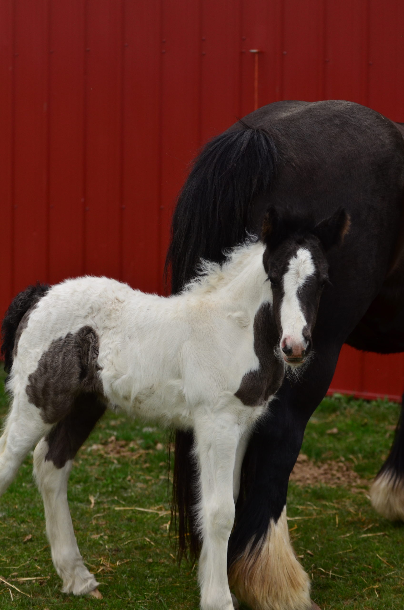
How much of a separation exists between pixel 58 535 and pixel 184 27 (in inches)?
287

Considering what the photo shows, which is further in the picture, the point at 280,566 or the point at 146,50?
the point at 146,50

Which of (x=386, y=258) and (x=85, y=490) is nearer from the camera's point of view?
(x=386, y=258)

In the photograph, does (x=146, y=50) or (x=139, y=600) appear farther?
(x=146, y=50)

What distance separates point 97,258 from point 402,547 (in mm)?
6340

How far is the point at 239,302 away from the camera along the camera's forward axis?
4.85 metres

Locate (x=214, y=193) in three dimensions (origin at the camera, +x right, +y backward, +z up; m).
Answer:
(0.05, -5.29, 0.46)

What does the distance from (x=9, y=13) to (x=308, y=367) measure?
820 cm

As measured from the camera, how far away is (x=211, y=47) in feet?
38.8

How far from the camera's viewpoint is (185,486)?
18.2ft

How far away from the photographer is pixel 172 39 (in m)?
11.9

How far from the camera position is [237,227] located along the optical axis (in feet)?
17.3

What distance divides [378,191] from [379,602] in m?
1.77

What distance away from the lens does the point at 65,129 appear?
1253cm

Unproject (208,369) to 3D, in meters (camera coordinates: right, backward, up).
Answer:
(0.02, -4.72, -0.24)

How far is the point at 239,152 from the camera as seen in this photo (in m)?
5.24

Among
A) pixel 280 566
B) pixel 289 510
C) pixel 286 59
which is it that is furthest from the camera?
pixel 286 59

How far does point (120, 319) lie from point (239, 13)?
714 cm

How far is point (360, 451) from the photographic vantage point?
9805 mm

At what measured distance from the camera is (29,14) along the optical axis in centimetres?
1235

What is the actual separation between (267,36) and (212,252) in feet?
21.9

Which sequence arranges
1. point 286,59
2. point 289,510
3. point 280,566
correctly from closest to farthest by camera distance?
point 280,566 → point 289,510 → point 286,59

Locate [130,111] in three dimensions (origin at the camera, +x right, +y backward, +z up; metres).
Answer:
(-0.68, -12.22, 1.84)
